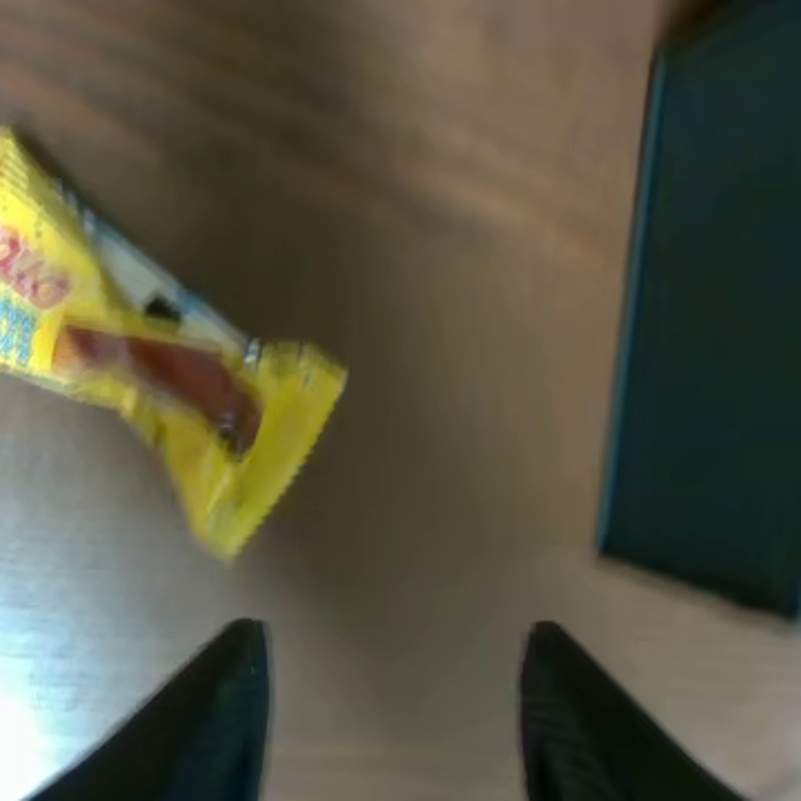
Which way is the crinkled yellow snack packet located at (16, 288), left or right of the gripper jaws? Answer: Easy: left.
what depth is the crinkled yellow snack packet located at (16, 288) at
Answer in mm. Answer: 156 mm.
How far up or down in the gripper frame must the TCP shift to be aligned with the crinkled yellow snack packet located at (16, 288)? Answer in mm. Answer: Approximately 26 mm up.
